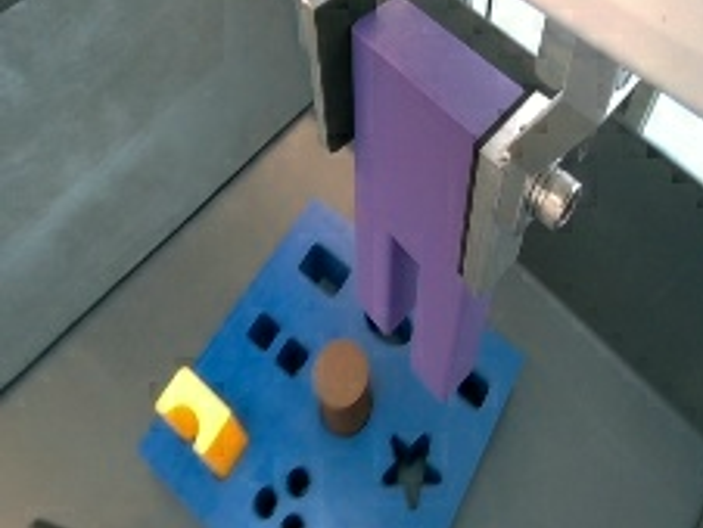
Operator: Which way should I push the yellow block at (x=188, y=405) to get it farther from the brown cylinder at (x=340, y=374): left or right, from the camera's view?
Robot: left
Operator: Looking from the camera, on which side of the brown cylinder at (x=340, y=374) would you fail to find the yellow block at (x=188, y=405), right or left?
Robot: right
